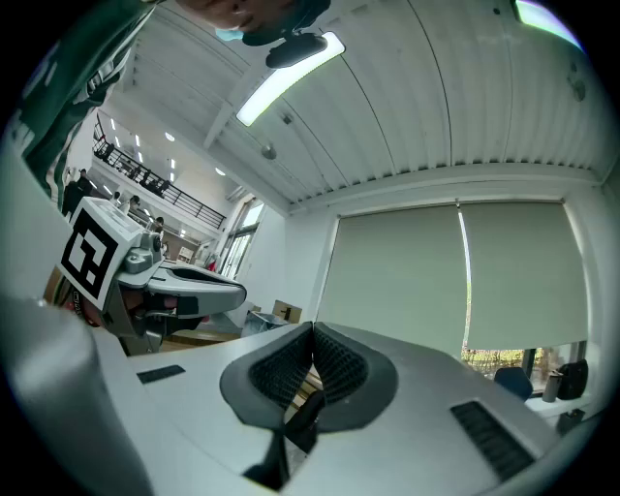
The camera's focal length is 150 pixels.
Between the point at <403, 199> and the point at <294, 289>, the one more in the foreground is the point at <403, 199>.
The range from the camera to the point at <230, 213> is 7.07 m.
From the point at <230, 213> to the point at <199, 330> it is 6.71 m.
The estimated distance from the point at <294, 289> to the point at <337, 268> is 0.72 m.
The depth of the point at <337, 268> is 2.14 m.
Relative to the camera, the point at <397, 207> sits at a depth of 1.91 m.
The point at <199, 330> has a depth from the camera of 1.72 m.
